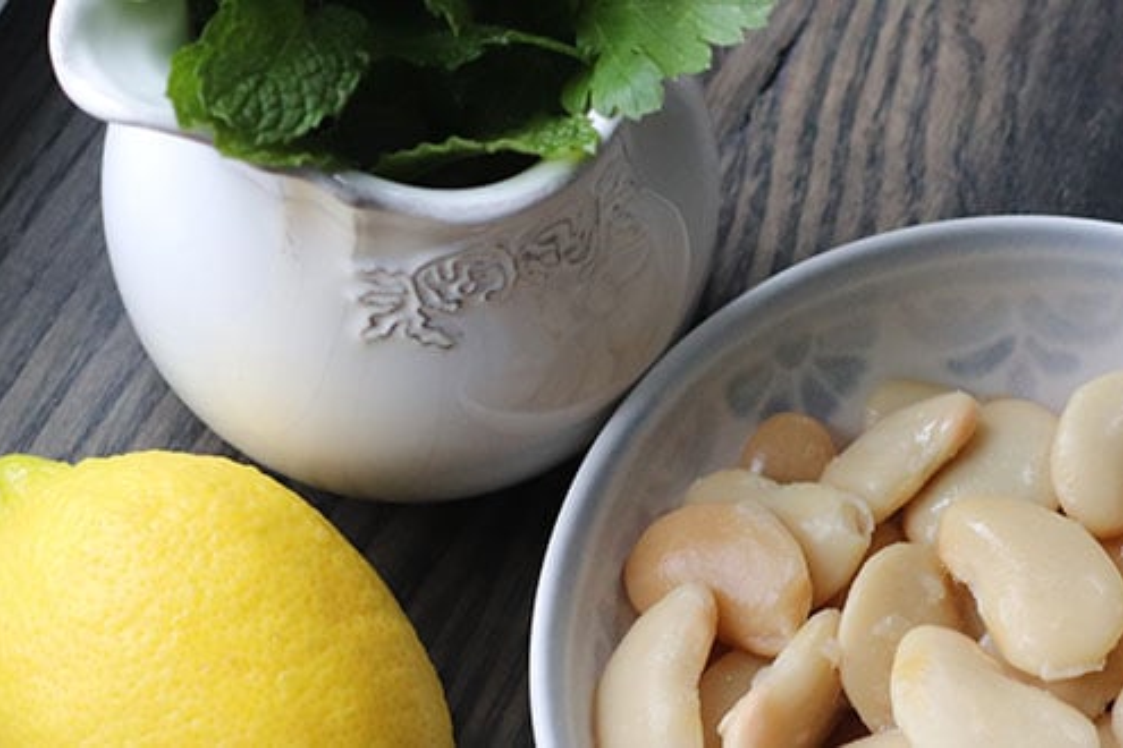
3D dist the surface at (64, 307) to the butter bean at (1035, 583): 14 centimeters
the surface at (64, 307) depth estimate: 52 centimeters
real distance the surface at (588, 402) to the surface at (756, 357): 3 centimeters
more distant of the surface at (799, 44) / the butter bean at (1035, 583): The surface at (799, 44)
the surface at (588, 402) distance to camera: 48 centimeters
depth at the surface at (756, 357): 50 centimeters
